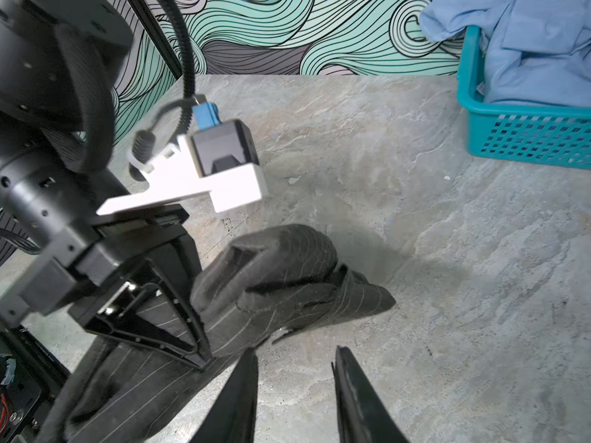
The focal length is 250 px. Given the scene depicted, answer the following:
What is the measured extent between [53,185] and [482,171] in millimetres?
479

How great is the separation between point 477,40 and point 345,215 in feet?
1.036

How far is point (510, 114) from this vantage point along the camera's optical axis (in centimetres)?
28.5

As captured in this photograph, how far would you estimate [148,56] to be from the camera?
2.473 ft

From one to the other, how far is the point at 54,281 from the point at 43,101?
8.6 cm

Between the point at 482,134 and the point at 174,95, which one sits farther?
the point at 174,95

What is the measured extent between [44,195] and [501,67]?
55.7 centimetres

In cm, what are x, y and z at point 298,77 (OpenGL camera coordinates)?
(0.8, 34.4, -62.8)

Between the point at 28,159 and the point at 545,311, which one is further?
the point at 545,311

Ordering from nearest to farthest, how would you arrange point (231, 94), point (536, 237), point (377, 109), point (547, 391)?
point (547, 391) < point (536, 237) < point (377, 109) < point (231, 94)

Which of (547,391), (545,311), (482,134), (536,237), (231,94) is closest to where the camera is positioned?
(547,391)

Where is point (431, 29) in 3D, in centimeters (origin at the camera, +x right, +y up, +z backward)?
(23.9, 31.8, -43.5)

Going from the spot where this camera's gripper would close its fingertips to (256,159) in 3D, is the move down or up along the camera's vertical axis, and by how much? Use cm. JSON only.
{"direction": "up", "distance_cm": 8.5}

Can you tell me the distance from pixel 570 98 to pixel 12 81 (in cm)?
57.1

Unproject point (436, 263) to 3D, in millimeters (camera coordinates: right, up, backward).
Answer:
(182, -50, -323)

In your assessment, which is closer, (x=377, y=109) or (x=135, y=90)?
(x=377, y=109)

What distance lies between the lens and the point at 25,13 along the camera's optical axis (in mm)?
105

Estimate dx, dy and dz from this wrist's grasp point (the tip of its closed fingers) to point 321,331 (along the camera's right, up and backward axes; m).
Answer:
(0.034, -0.080, -0.218)

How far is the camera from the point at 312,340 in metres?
0.311

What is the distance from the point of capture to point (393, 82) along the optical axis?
527 mm

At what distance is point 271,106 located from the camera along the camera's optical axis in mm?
591

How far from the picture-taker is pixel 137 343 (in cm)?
15.3

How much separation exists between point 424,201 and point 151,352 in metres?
0.368

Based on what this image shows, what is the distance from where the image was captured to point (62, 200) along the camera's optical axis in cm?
13.6

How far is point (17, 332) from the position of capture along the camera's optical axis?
42.9 cm

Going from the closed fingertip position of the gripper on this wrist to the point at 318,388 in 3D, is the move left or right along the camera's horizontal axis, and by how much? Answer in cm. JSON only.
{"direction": "right", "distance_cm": 2.8}

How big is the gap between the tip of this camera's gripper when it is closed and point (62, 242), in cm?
11.7
